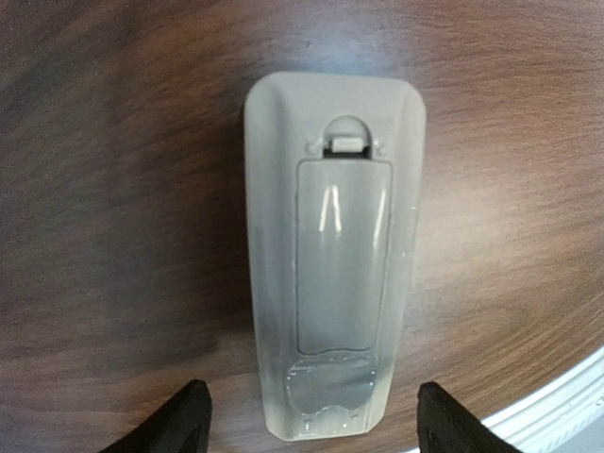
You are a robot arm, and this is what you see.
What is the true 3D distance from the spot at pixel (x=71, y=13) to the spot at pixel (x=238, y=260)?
The spot at pixel (x=71, y=13) and the spot at pixel (x=238, y=260) are 10.8 cm apart.
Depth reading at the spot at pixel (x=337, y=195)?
Looking through the camera, the spot at pixel (x=337, y=195) is about 7.7 cm away.
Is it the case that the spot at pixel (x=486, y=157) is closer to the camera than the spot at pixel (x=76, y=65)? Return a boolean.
false
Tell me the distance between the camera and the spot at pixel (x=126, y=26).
From where the picture was taken, the spot at pixel (x=126, y=26) is about 7.5 cm away.
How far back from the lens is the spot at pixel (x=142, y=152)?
The spot at pixel (x=142, y=152) is at a depth of 8.9 cm.
